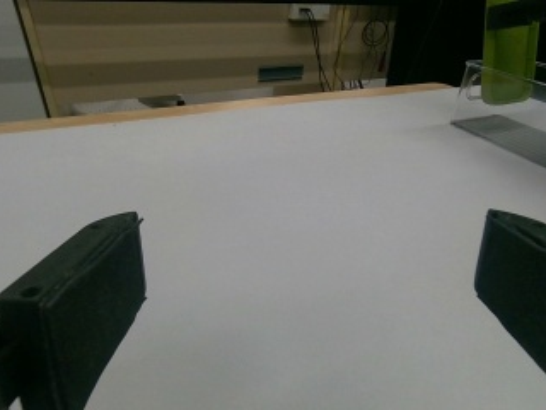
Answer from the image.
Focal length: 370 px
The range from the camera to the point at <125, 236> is 82 millimetres.
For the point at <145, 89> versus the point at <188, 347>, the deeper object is the point at <145, 89>.
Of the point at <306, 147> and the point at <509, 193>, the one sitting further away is the point at <306, 147>.
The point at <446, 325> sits 195 millimetres from the camera.
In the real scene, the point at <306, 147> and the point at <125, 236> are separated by 311 millimetres, point to point.
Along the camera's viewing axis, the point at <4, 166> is 312 millimetres out.
